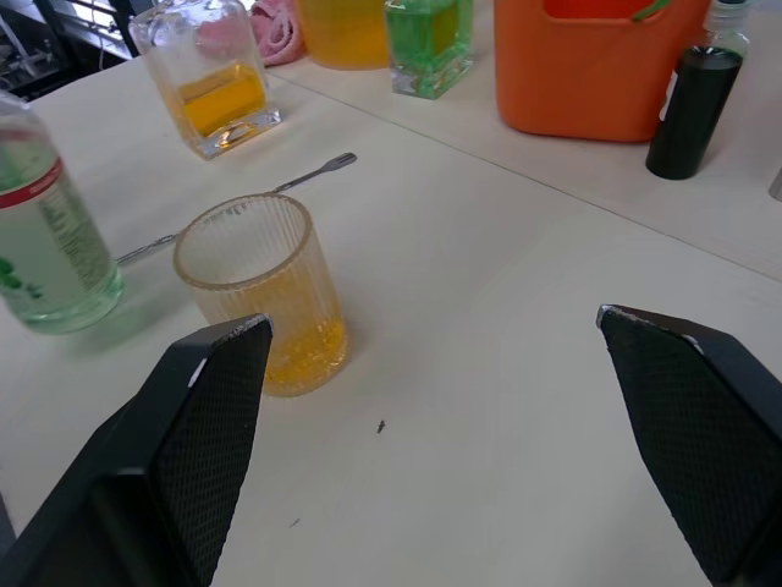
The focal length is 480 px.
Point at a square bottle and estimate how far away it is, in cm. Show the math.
Pixel: (209, 76)
Edges: (159, 91), (257, 48)
Size in the image = √((257 - 159)² + (91 - 48)²) = 107 px
Real size ≈ 9.8 cm
Distance = focal length · real size / size in the image = 480 · 9.8 / 107 = 44.0 cm
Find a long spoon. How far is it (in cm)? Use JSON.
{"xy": [336, 163], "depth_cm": 43.3}
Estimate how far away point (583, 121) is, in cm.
39.0
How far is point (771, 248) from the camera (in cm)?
30.2
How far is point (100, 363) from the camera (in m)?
0.308
